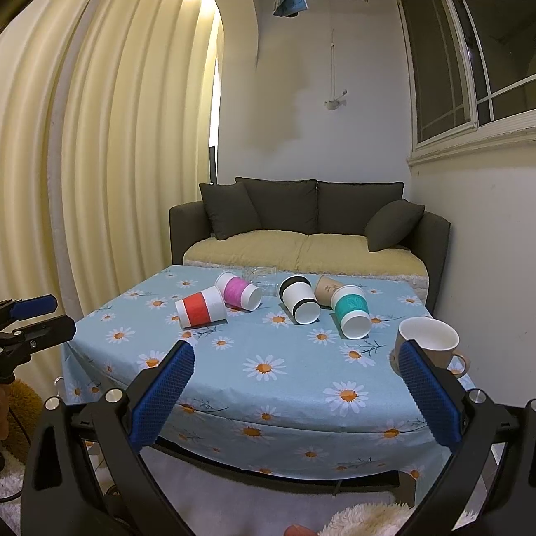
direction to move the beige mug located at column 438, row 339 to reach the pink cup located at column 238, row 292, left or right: left
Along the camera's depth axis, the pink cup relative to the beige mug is farther.
